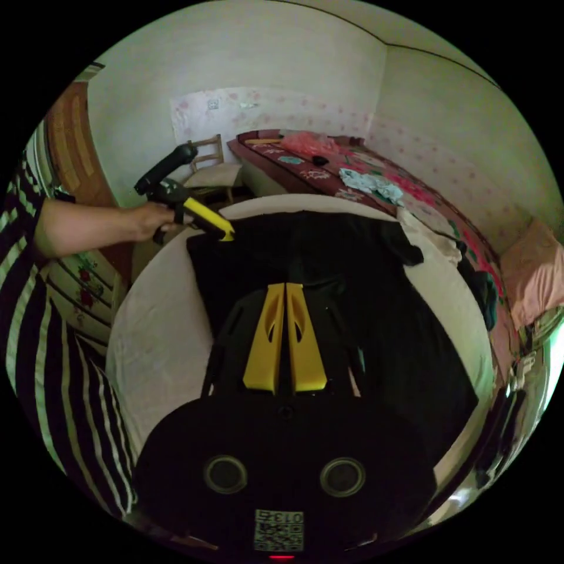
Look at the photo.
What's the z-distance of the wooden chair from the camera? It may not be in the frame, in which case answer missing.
123.2 cm
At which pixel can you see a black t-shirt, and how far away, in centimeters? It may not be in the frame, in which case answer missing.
(352, 264), 34.8 cm
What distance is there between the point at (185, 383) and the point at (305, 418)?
25.9 cm
